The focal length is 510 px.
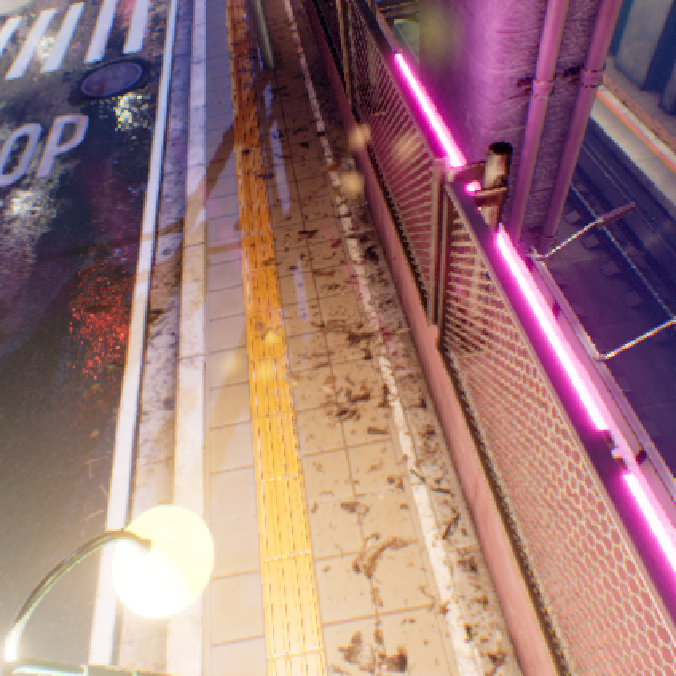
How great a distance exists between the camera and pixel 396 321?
4.31 metres

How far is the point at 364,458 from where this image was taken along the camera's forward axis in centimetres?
375

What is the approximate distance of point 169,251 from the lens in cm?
542

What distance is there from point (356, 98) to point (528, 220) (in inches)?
177

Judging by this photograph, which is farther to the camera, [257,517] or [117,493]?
[117,493]

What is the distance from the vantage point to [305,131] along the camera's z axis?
6.03m

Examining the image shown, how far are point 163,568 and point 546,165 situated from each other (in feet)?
22.8

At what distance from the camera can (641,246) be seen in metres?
13.7

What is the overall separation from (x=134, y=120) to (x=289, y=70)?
242cm

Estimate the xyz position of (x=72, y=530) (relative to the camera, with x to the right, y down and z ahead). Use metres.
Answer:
(-1.99, 1.40, 3.91)

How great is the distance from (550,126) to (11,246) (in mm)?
6782

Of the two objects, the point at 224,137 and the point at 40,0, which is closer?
the point at 224,137

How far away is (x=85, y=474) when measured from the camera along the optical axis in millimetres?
4134

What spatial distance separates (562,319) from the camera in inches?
190

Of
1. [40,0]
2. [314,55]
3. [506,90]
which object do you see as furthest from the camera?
[40,0]

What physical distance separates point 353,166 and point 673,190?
36.8ft

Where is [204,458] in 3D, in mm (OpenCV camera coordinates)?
(-998, 865, 3874)

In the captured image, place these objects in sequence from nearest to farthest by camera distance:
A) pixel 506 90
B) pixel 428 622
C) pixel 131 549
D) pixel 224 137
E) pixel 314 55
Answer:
pixel 131 549, pixel 428 622, pixel 506 90, pixel 224 137, pixel 314 55

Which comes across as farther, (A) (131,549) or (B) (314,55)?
(B) (314,55)

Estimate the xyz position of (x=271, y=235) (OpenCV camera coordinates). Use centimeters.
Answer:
(-68, -107, 509)

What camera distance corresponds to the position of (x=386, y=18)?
865cm

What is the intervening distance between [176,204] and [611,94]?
599 inches

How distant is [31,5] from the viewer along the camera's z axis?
1050cm
